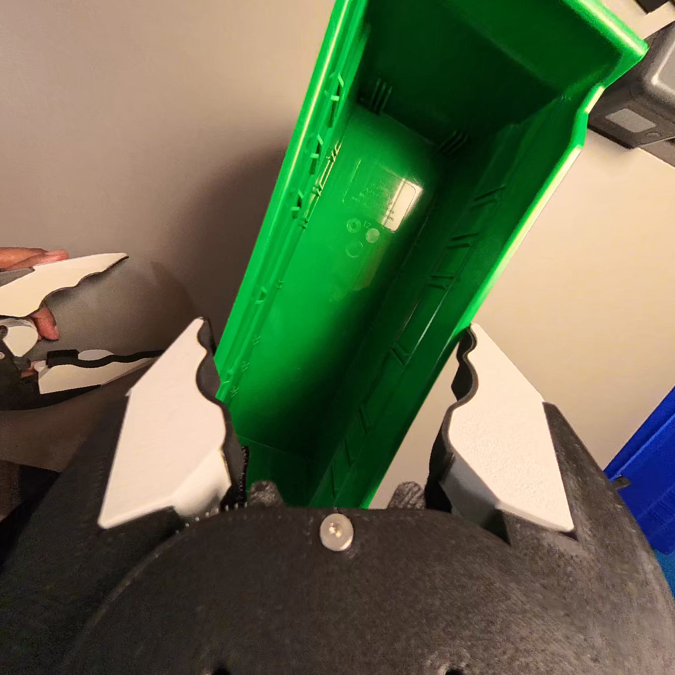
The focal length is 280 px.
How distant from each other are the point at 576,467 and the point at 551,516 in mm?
16

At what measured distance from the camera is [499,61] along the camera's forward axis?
124 mm

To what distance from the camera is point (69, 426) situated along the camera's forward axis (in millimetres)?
345

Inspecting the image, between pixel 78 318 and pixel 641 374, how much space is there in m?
0.666

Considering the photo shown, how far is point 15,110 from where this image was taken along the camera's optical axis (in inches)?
9.37

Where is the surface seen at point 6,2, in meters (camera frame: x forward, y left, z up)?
(0.215, 0.251, 0.255)

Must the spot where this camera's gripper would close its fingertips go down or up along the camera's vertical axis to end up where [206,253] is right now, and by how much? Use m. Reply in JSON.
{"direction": "up", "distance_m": 0.070}

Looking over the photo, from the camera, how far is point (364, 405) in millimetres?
184

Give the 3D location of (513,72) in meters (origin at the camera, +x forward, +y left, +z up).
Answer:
(0.125, -0.078, 0.117)

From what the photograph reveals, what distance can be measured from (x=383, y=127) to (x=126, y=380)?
14.26 inches

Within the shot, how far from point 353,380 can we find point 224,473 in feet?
0.502

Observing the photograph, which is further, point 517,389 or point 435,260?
point 435,260

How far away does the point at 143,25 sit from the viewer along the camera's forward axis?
0.735ft

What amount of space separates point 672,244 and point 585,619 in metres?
0.435

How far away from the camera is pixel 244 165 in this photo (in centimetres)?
26.1

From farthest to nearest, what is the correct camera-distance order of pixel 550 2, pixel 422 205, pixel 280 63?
1. pixel 280 63
2. pixel 422 205
3. pixel 550 2

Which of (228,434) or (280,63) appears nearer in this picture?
(228,434)

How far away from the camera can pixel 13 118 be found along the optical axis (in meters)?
0.240

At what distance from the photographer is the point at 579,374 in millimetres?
354

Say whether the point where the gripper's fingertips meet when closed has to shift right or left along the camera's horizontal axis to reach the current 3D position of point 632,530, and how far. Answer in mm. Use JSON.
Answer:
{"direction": "right", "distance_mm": 60}

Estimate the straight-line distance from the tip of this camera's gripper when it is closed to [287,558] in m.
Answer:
0.118

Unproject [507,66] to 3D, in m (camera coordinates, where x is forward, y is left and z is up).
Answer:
(0.125, -0.075, 0.119)

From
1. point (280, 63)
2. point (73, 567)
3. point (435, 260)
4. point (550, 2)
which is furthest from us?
point (280, 63)

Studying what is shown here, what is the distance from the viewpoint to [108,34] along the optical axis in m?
0.225

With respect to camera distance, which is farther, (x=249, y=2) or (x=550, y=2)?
(x=249, y=2)

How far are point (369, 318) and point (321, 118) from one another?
13.3cm

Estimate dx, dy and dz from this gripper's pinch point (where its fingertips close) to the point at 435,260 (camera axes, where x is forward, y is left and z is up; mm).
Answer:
(17, -60, 32)
